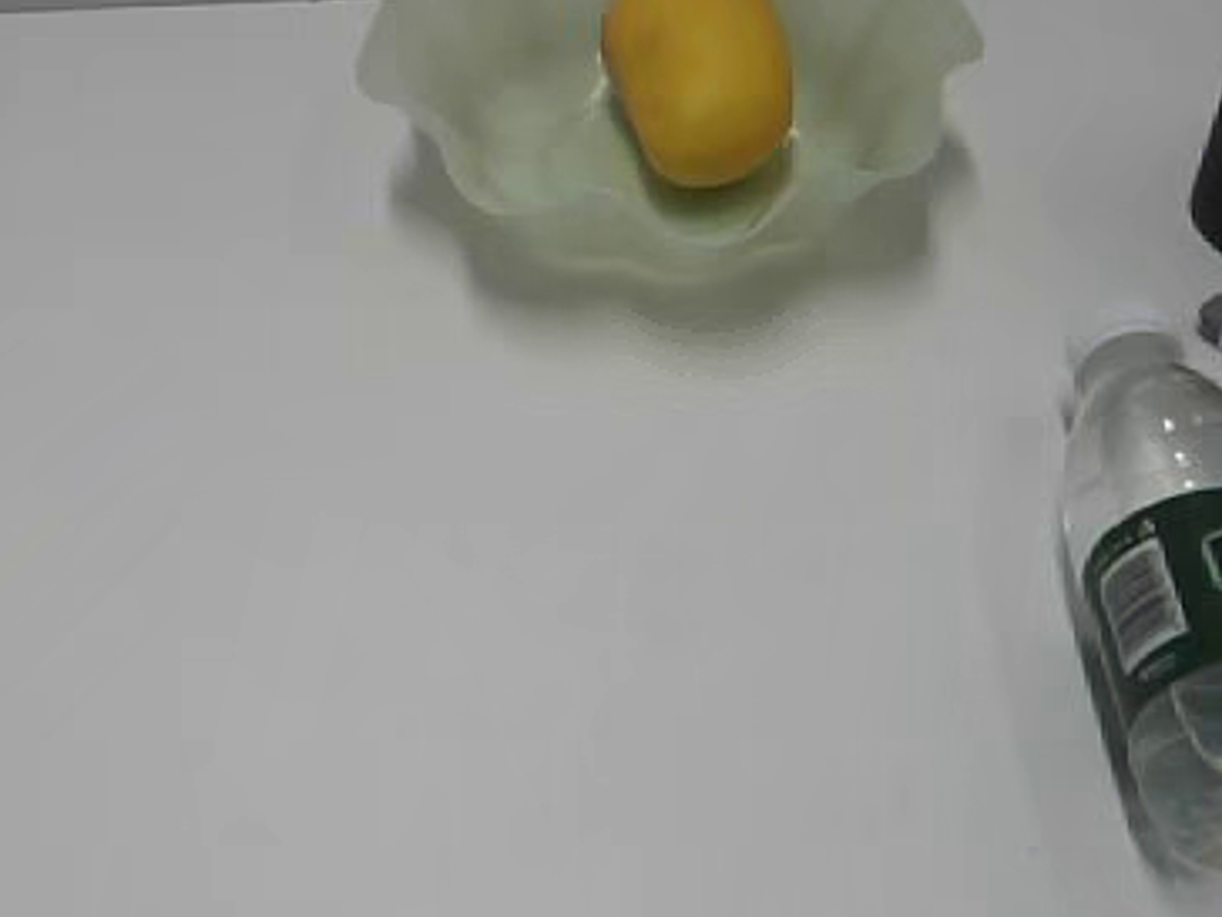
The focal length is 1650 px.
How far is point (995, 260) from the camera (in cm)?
56.8
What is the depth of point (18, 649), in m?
0.45
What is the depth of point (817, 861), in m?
0.41
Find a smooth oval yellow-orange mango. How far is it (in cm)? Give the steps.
Location: (696, 48)
Endpoints: (618, 95), (780, 30)
Span in pixels = √((780 - 618)² + (95 - 30)²) = 175 px
True span ≈ 6.0 cm
Depth = focal length × true span / span in pixels = 1650 × 6.0 / 175 = 56.6 cm
